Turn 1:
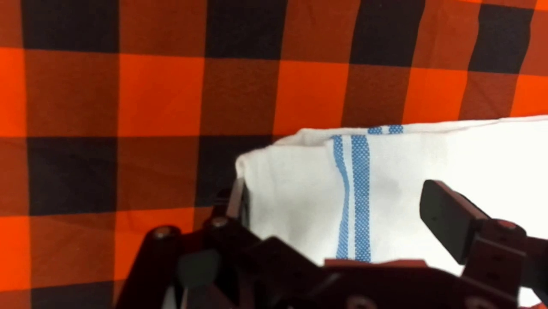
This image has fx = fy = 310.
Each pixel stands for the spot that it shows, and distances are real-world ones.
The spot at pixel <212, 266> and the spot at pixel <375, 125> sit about 5 in from each other.
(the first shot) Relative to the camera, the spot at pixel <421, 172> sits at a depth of 8 in.
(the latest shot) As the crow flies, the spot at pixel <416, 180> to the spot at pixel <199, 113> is 5 in.
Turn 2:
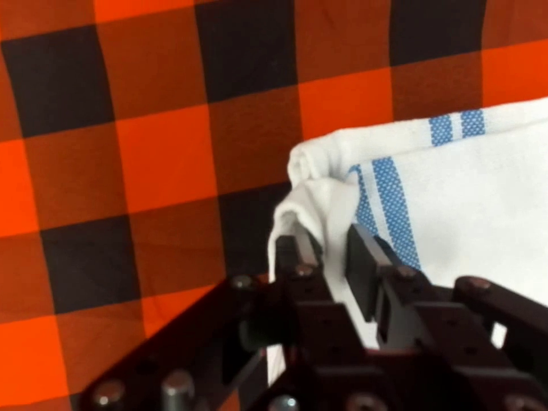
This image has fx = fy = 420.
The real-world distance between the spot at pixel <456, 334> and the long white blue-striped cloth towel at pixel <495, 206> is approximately 4 in.
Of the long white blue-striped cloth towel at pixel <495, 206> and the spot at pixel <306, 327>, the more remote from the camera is the long white blue-striped cloth towel at pixel <495, 206>.
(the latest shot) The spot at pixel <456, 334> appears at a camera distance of 4 in.
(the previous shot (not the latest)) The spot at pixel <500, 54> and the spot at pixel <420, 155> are 3 in apart.
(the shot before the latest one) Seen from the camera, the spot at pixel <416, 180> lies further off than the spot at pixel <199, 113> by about 1 in.
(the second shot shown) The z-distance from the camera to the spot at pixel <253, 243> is 8 in.
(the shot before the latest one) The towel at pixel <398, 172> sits 7 in from the camera.
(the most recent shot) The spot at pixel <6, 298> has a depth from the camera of 7 in.
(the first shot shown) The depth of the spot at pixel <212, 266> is 4 in.
